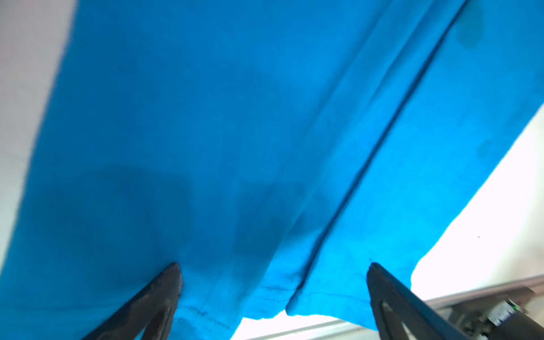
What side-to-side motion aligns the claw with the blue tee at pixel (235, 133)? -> 1.6 centimeters to the left
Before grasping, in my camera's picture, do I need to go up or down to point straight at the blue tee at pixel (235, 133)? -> up
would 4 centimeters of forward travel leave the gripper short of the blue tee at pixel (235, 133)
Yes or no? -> no
